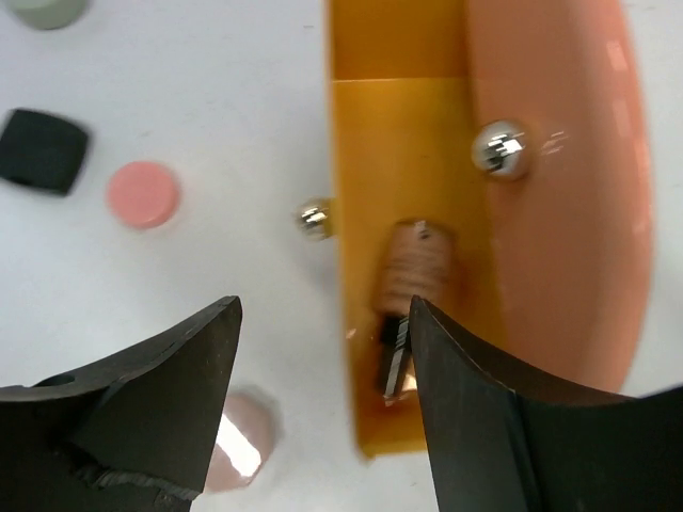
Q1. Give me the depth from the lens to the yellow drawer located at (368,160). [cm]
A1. Approximately 25.8 centimetres.

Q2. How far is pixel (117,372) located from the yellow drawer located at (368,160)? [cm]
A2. Approximately 20.6 centimetres.

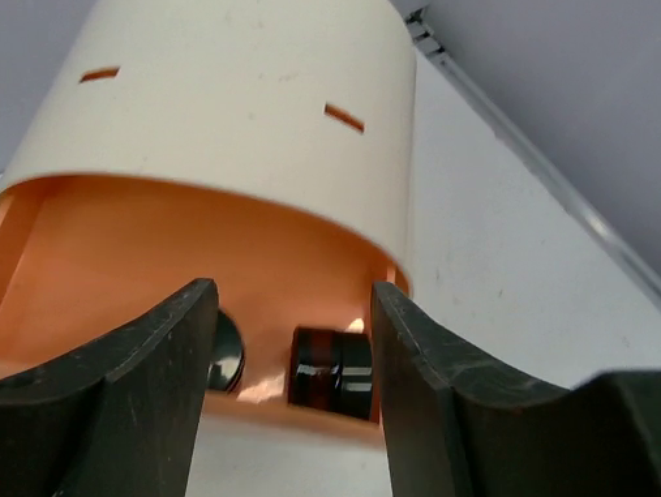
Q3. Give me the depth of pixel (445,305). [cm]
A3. Approximately 46.8 centimetres.

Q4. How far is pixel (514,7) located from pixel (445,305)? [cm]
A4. Approximately 33.3 centimetres.

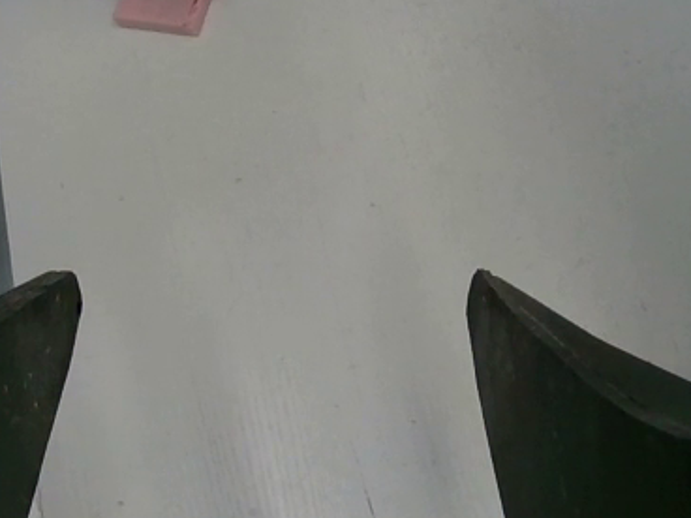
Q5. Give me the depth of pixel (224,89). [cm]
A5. Approximately 39.7 centimetres.

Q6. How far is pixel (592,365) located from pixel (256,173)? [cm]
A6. Approximately 29.7 centimetres.

